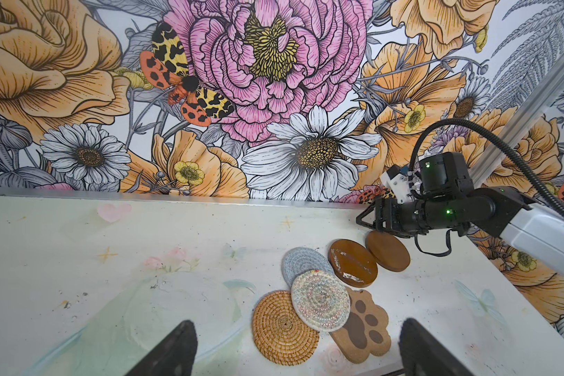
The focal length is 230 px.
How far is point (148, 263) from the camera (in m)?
0.38
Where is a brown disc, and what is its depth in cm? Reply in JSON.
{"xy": [350, 258], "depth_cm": 50.3}
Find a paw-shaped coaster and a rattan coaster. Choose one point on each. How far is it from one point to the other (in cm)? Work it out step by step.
Paw-shaped coaster: at (362, 337), depth ≈ 38.7 cm
Rattan coaster: at (285, 341), depth ≈ 35.0 cm
Difference across the image ≈ 12.5 cm
Depth difference = 38.7 − 35.0 = 3.7 cm
Total distance = √(difference across the image² + depth difference²) = √(12.5² + 3.7²) = 13.0 cm
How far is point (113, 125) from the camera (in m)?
0.41
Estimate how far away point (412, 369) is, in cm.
8.9
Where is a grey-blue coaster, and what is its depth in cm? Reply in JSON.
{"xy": [302, 259], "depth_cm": 47.0}
